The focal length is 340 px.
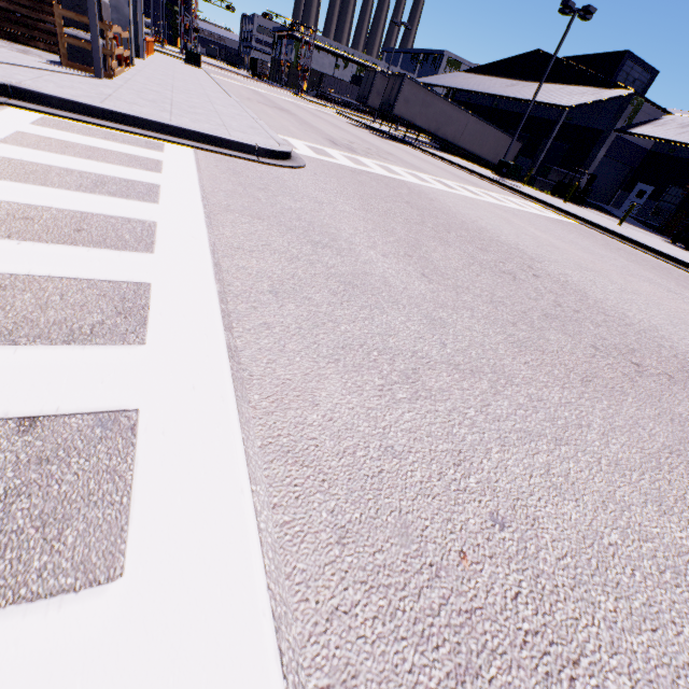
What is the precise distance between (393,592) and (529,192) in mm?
24854

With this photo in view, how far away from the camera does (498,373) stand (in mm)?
3277

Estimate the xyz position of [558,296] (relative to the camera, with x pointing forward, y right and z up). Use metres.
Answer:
(5.86, 3.63, 0.81)

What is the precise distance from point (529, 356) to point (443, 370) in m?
1.32

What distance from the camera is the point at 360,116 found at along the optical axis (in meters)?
55.7

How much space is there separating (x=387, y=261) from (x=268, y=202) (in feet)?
7.35

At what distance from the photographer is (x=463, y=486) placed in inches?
82.2

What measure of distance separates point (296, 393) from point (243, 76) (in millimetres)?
73031

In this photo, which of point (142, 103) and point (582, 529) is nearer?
point (582, 529)

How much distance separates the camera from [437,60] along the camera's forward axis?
7731 cm

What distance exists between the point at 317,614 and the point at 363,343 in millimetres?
1999

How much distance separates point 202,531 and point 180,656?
413 millimetres

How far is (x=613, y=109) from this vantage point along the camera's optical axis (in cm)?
2800

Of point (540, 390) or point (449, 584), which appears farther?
point (540, 390)

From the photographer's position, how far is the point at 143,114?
7.07 m

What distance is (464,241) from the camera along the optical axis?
7.18 metres

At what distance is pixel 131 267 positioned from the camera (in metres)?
2.99

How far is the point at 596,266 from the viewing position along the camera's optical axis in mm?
9070

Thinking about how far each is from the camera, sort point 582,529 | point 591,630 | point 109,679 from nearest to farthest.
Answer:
point 109,679 < point 591,630 < point 582,529

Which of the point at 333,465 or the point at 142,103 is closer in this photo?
the point at 333,465

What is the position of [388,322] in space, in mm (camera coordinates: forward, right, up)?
(3473, 440, 222)

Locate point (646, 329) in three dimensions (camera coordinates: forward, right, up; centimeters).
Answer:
(572, 502, 24)

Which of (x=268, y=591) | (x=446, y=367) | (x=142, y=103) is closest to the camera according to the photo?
(x=268, y=591)
